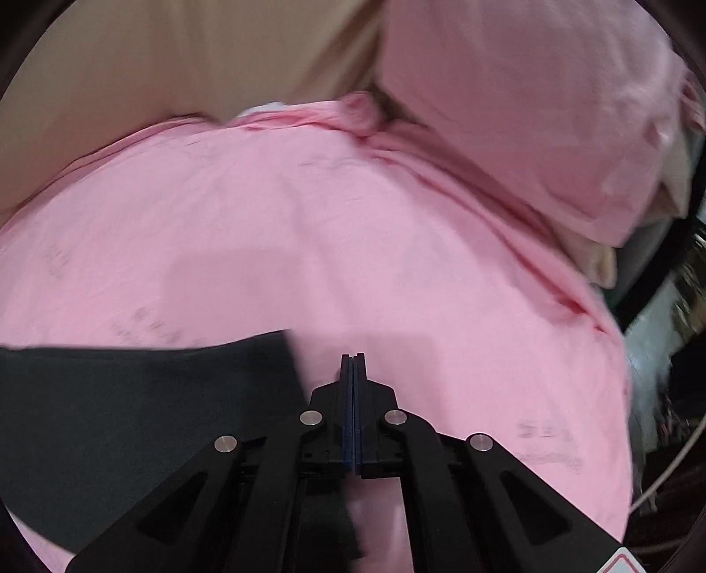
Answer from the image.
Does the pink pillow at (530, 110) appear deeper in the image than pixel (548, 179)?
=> no
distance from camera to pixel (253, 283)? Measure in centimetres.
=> 13.7 cm, roughly.
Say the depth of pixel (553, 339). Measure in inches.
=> Roughly 5.8 in from the viewpoint.
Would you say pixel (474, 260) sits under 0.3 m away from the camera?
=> yes
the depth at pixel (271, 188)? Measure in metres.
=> 0.190 m from the camera.
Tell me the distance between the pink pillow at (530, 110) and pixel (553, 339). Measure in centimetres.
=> ~16.0 cm
